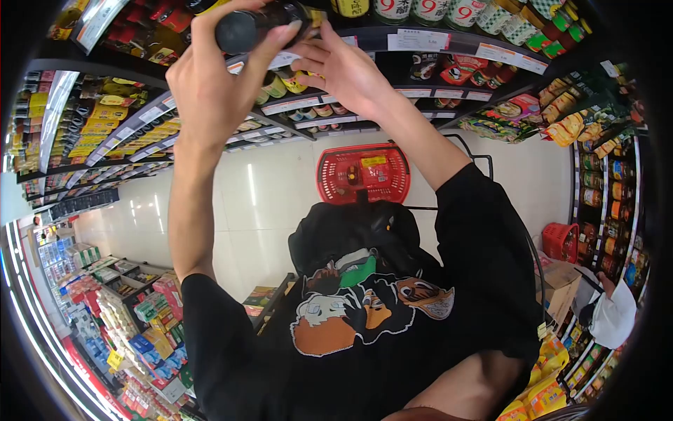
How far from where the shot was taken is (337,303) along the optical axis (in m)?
0.282

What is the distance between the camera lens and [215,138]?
0.552 ft

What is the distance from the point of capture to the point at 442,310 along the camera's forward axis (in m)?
0.231

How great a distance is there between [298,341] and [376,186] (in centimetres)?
113.5

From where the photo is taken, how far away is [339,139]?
1.302 meters

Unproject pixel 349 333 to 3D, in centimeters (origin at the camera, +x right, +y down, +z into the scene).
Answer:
(2.5, 14.9, 21.6)

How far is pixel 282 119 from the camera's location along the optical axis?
842mm

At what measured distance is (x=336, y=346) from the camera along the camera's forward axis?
202mm

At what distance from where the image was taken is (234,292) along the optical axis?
146.8 cm

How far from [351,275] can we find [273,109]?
0.544 metres

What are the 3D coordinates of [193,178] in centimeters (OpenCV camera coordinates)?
(-14.1, -2.7, 19.1)

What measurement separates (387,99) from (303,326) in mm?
305

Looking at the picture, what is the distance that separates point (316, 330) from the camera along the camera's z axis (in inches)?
9.04

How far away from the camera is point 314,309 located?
27.3 centimetres

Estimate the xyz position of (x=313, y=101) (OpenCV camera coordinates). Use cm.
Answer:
(-4.7, -31.3, 60.6)
